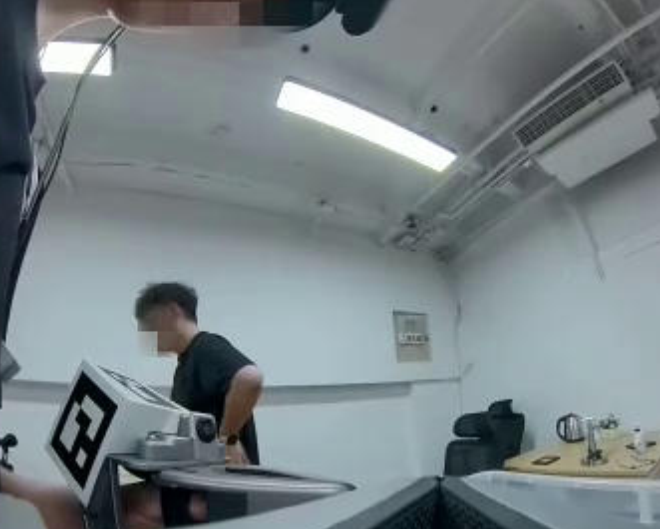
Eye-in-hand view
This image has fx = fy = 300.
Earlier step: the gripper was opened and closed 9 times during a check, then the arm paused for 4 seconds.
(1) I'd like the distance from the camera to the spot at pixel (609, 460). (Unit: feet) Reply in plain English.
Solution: It's roughly 2.8ft from the lens.
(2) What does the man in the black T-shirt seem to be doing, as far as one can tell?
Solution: Standing beside the equipment, looking left
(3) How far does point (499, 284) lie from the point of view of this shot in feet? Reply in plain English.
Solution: I'd say 9.1ft.
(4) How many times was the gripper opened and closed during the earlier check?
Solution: The gripper was opened and closed 9 times.
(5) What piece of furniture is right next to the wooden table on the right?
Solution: A black chair is next to the wooden table.
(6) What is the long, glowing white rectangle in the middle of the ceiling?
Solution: A ceiling light
